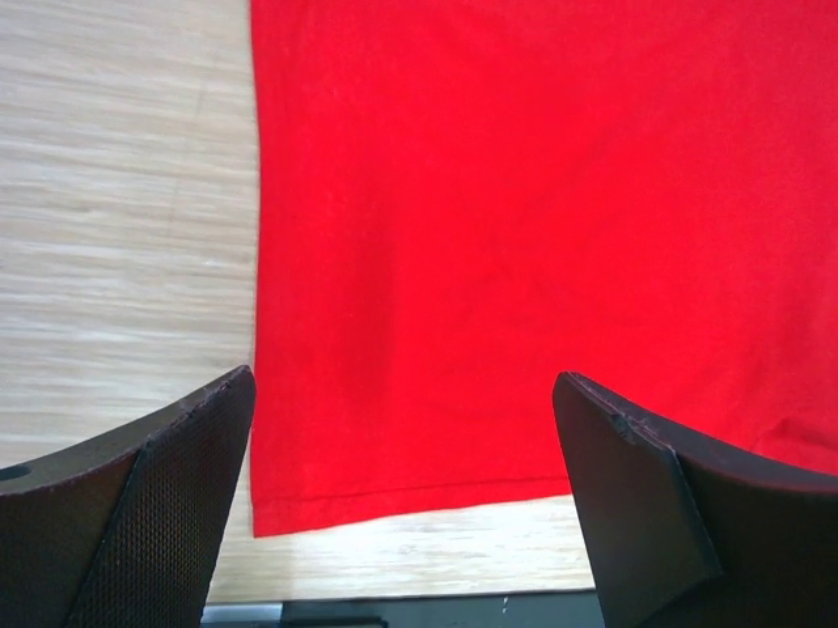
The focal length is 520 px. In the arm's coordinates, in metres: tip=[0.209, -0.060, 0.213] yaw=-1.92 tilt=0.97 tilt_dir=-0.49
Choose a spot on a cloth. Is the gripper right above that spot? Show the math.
Cloth: at (519, 192)
Spot straight below the gripper: (351, 368)
Error right in the picture ~ 0.121 m
Error up in the picture ~ 0.127 m
Picture right, in the arm's axes = (cos(yaw), sin(yaw)) = (cos(-1.92), sin(-1.92)) = (-0.342, -0.940)
Picture up, in the arm's axes = (-sin(yaw), cos(yaw)) = (0.940, -0.342)
Move = error right * picture right + error up * picture up = 0.121 * (-0.342, -0.940) + 0.127 * (0.940, -0.342) = (0.078, -0.157) m
Goal = tip + move = (0.209, -0.060) + (0.078, -0.157) = (0.287, -0.217) m
Length of the move = sqrt(0.078**2 + (-0.157)**2) = 0.175 m
Lined up (within 0.02 m)? 0.175 >= 0.02, so no
